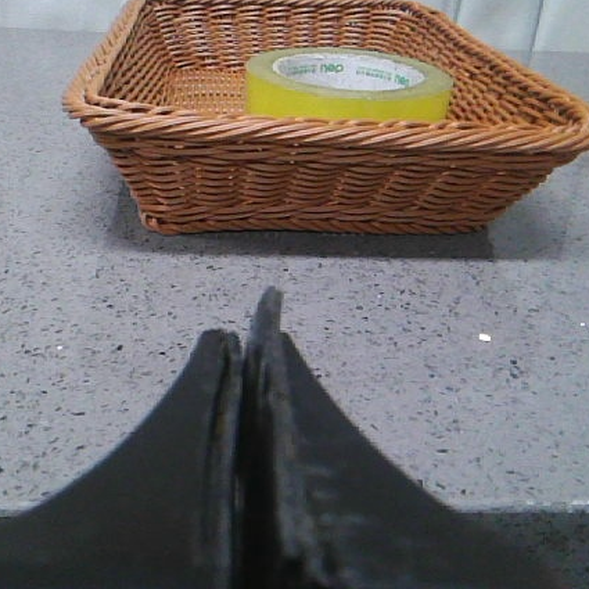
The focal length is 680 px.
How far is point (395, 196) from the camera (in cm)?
30.9
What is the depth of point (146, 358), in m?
0.240
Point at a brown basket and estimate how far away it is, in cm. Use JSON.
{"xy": [366, 173], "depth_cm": 29.4}
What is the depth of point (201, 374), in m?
0.101
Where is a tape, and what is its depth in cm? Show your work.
Position in the image: (273, 75)
Opposite edges: (245, 80), (451, 86)
Size in the image = √((451 - 245)² + (86 - 80)²) = 206 px
True size ≈ 10.5 cm
Depth = focal length · true size / size in the image = 680 · 10.5 / 206 = 34.7 cm
